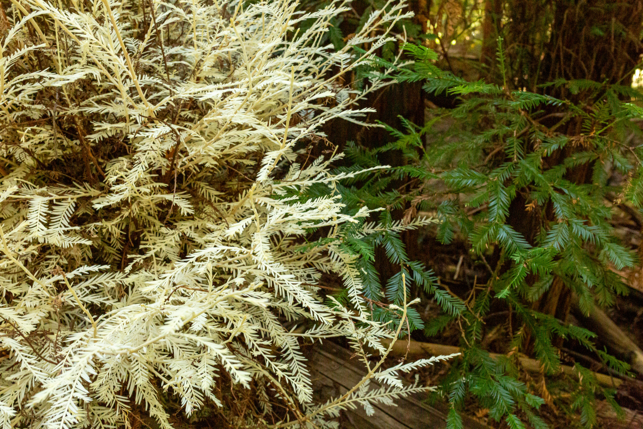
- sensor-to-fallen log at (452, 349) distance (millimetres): 1037
